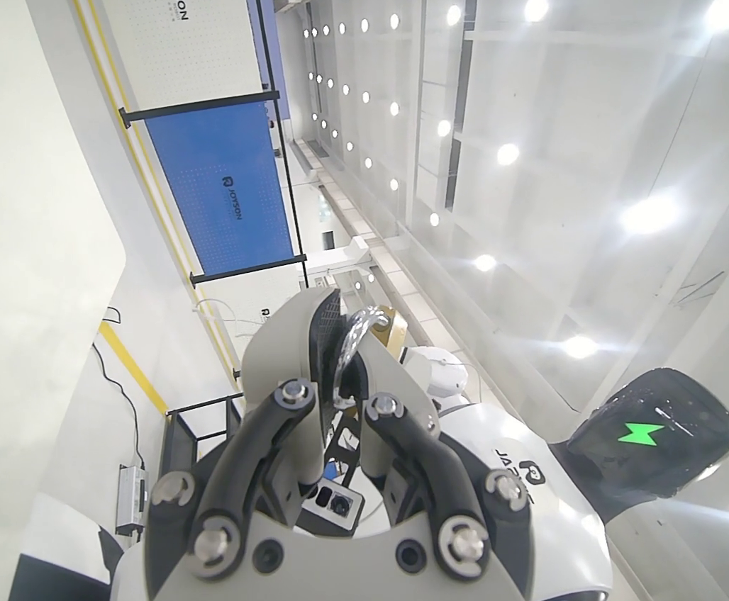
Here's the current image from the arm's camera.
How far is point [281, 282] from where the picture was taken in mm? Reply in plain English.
Estimated at 3529 mm.
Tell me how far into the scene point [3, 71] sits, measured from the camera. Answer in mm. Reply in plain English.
That's 302 mm.
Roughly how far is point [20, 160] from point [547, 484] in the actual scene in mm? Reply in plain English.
Somewhere around 701 mm.
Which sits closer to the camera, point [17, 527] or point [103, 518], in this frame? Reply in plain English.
Pretty sure it's point [17, 527].
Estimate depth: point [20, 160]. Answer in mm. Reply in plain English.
Maybe 316 mm.
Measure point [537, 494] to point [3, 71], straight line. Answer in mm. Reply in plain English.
749 mm
